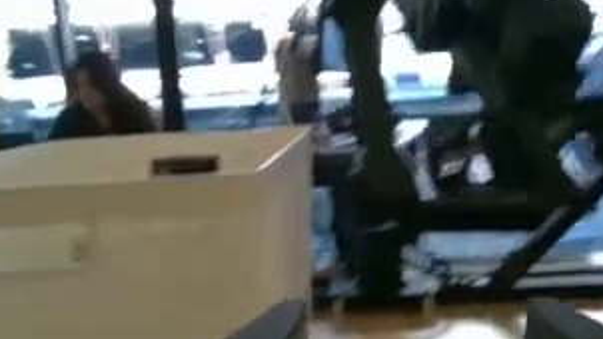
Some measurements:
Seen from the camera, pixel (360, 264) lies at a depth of 760 mm.
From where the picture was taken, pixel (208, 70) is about 2784 mm away.
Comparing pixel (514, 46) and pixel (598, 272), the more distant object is pixel (598, 272).
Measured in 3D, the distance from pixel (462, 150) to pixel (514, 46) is 82 mm.
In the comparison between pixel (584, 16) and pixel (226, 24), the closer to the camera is pixel (584, 16).
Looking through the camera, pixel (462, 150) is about 437 mm away.
